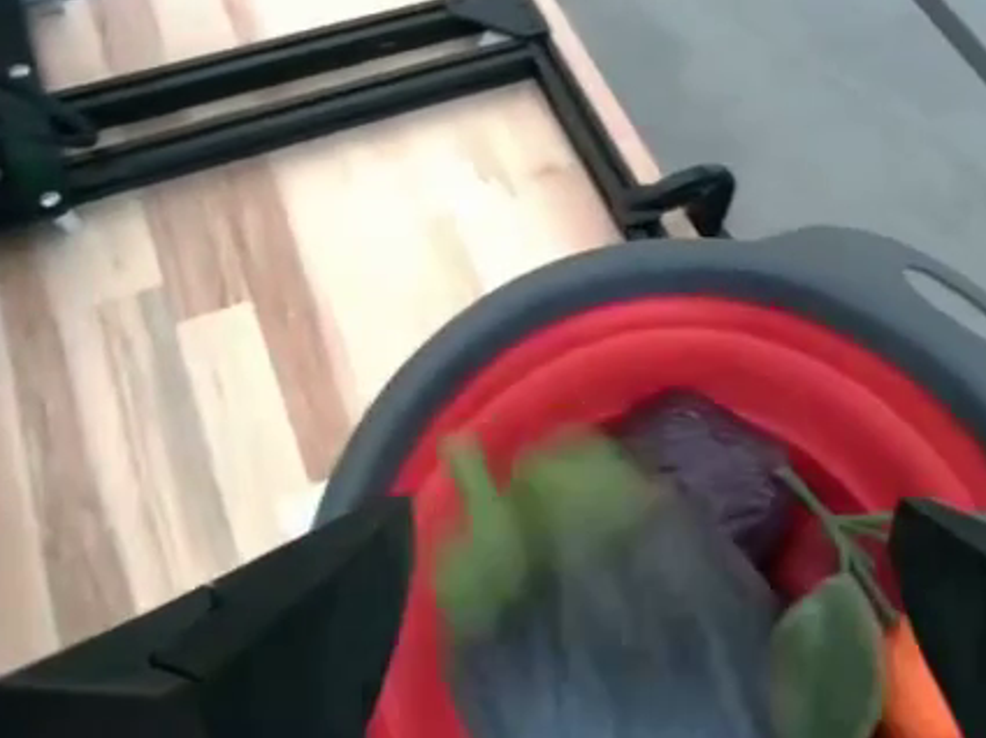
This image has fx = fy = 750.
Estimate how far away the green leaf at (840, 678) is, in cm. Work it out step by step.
Physical span ≈ 2.6 cm
Edge pixels: (771, 678), (882, 678)
Span in the image = 882 - 771 = 111 px
Distance = focal length · physical span / span in the image = 750 · 2.6 / 111 = 17.6 cm
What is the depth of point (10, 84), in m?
0.435
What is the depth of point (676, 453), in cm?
20.9
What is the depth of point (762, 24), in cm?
178.5
